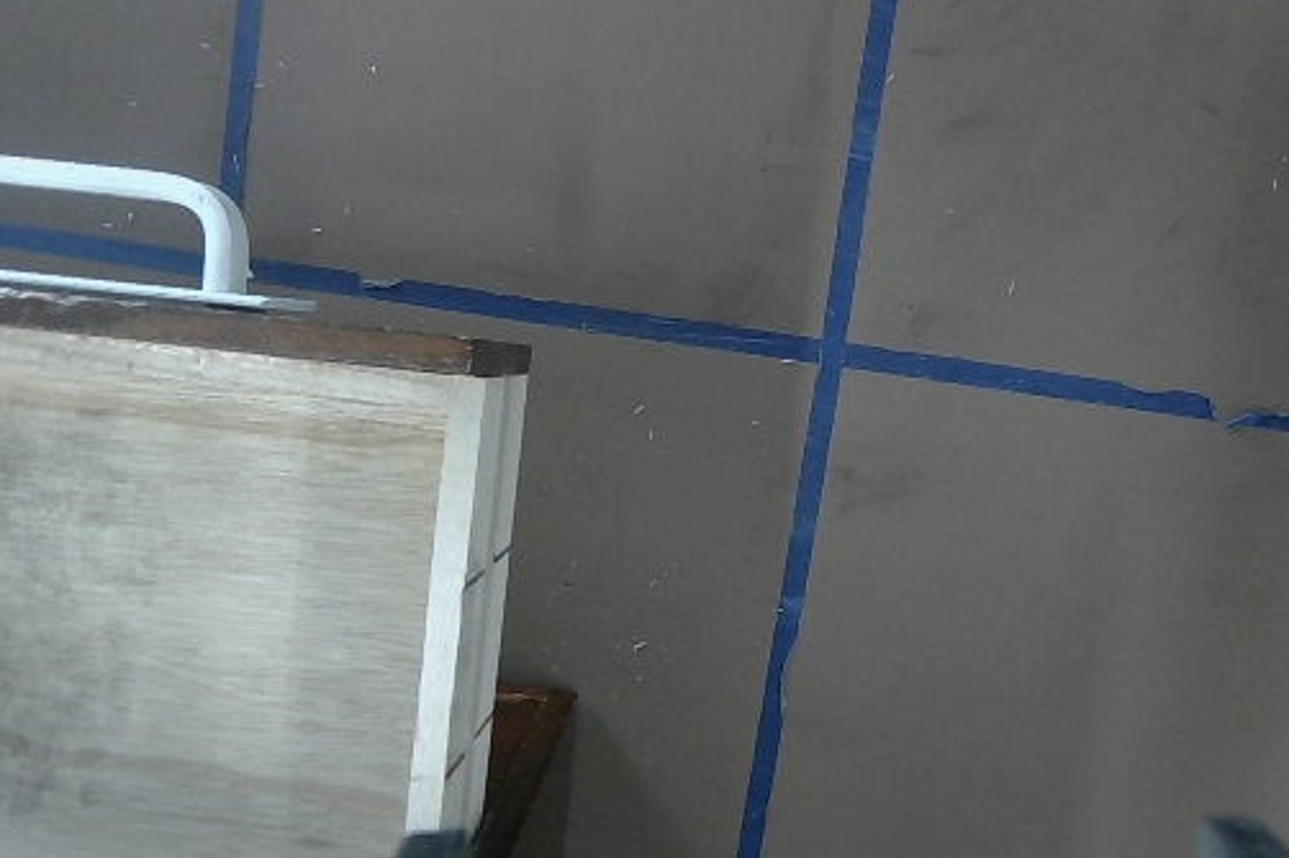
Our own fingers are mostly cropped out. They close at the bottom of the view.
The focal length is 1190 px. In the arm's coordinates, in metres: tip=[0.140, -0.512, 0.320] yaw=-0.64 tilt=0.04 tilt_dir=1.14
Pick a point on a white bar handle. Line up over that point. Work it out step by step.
White bar handle: pixel (214, 211)
Spot straight below the gripper: (782, 515)
Error right in the picture ≈ -0.152 m
Error up in the picture ≈ 0.109 m
Picture right, in the arm's axes = (cos(yaw), sin(yaw)) = (cos(-0.64), sin(-0.64)) = (0.802, -0.597)
Picture up, in the arm's axes = (-sin(yaw), cos(yaw)) = (0.597, 0.802)
Move = error right * picture right + error up * picture up = -0.152 * (0.802, -0.597) + 0.109 * (0.597, 0.802) = (-0.057, 0.178) m
Target = tip + move = (0.140, -0.512) + (-0.057, 0.178) = (0.083, -0.334) m
Length of the move = sqrt((-0.057)^2 + 0.178^2) = 0.187 m
Already lined up (within 0.02 m)? 0.187 >= 0.02, so no
